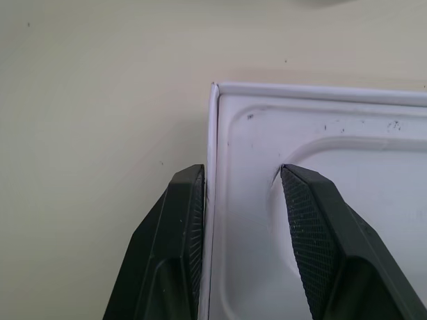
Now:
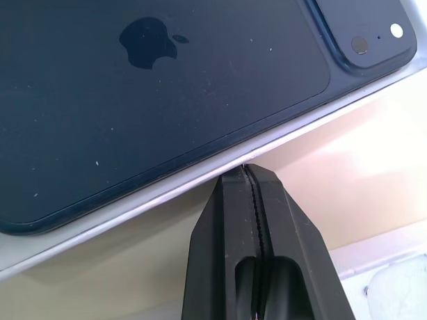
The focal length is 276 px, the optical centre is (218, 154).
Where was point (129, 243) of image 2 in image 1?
out of view
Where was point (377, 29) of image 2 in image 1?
out of view
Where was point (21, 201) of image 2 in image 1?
out of view
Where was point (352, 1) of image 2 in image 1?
out of view
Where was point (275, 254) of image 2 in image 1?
moved
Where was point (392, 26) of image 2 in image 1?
out of view
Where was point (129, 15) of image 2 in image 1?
out of view
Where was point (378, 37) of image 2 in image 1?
out of view
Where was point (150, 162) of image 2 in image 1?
out of view
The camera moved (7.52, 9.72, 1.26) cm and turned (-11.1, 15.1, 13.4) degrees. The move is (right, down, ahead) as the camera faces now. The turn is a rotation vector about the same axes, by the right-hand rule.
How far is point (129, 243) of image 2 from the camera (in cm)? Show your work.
In image 1: out of view, so can't triangulate
Estimated depth ≈ 9.8 cm
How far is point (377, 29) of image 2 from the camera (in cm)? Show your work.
In image 1: out of view, so can't triangulate
Estimated depth ≈ 9.7 cm
